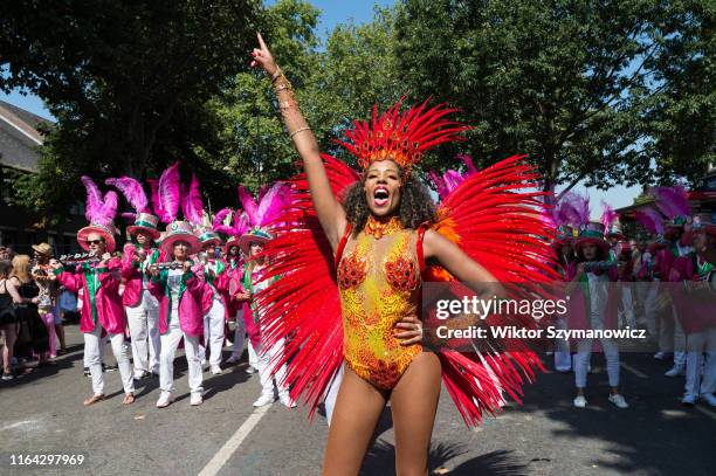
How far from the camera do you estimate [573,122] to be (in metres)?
15.7

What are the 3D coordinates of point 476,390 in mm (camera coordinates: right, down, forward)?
(619, 793, 3070)

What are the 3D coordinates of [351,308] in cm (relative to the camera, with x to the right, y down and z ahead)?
(-3, 33, 274)

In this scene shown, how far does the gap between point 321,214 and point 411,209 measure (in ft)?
1.54

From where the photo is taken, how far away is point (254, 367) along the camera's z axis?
823cm

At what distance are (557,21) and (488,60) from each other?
5.84 ft

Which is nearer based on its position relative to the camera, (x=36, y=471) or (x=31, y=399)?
(x=36, y=471)

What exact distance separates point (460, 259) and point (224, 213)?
8.93 m

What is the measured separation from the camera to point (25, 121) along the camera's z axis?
126 feet

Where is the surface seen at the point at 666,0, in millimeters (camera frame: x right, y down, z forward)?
(7234, -5573, 13812)

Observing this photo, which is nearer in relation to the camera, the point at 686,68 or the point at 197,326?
the point at 197,326

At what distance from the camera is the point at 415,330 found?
2.67m

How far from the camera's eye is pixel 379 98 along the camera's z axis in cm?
2916

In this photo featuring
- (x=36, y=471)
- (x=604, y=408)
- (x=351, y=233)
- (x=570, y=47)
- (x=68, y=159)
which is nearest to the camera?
(x=351, y=233)

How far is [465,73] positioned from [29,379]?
37.1 ft

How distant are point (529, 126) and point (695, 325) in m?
10.1

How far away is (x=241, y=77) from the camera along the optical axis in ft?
92.2

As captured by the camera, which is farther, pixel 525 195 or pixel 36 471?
pixel 36 471

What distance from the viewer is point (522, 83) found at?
47.5 feet

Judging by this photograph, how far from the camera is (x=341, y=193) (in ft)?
10.4

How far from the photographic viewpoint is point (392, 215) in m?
2.80

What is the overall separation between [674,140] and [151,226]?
12.9 meters

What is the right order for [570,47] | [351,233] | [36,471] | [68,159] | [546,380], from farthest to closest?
1. [68,159]
2. [570,47]
3. [546,380]
4. [36,471]
5. [351,233]
